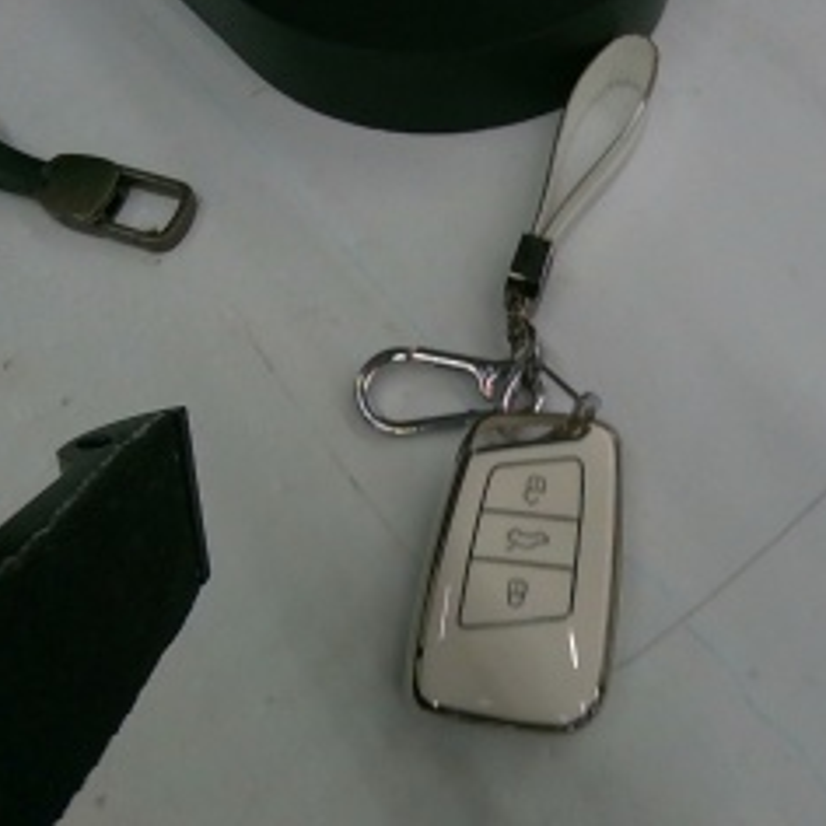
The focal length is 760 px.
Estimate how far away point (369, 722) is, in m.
0.160
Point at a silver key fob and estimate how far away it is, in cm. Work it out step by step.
Location: (512, 638)
Edges: (500, 723), (545, 414)
Size in the image = √((545 - 500)² + (723 - 414)²) = 312 px
True size ≈ 6.5 cm
Distance from the camera = focal length · true size / size in the image = 760 · 6.5 / 312 = 15.8 cm
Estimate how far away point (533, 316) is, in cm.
19.8
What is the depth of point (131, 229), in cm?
20.5
